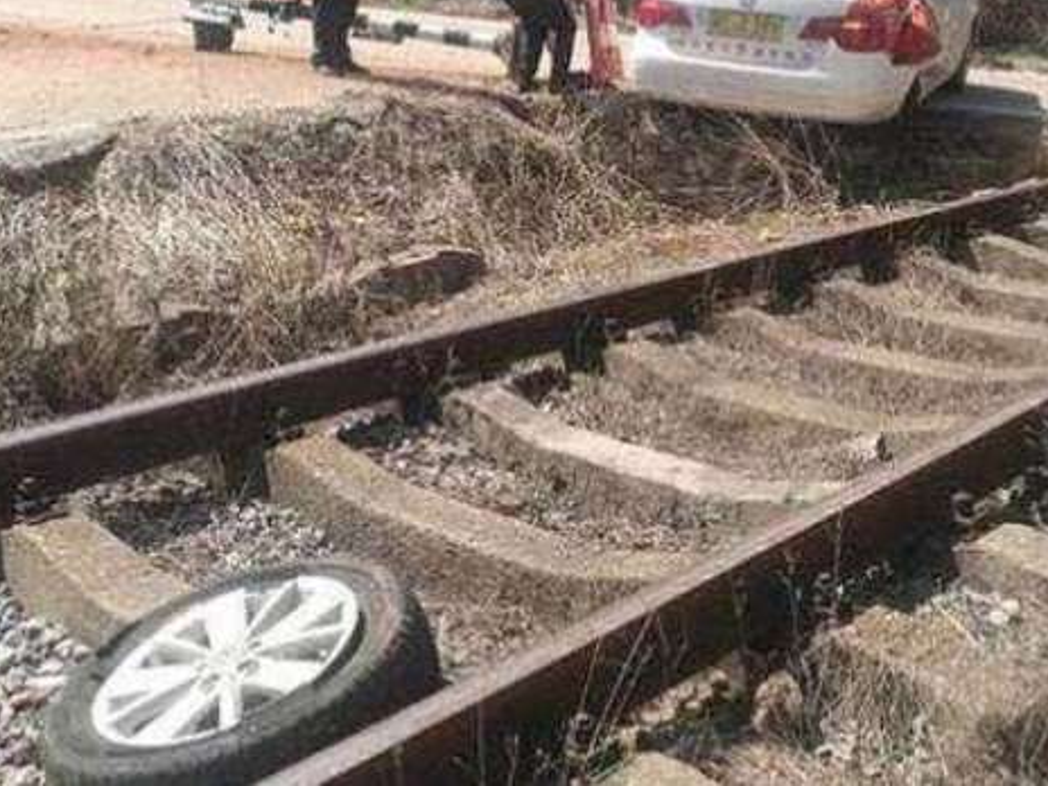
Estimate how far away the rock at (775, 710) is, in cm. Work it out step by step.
Endpoints: (781, 672), (781, 739)
Actual size ≈ 13.7 cm
Apparent size = 739 - 672 = 67 px
Focal length ≈ 1660 px
Distance = focal length * actual size / apparent size = 1660 * 13.7 / 67 = 339.4 cm
